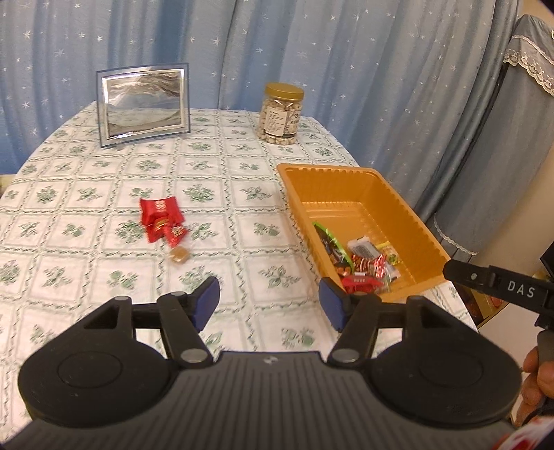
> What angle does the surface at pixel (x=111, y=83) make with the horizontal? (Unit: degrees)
69
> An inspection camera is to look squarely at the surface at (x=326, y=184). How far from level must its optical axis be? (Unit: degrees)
17
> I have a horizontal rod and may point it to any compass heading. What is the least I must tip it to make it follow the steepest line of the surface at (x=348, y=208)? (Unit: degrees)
3
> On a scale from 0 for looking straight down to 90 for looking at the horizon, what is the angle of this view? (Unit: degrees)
48
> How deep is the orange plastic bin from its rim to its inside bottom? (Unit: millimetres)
66
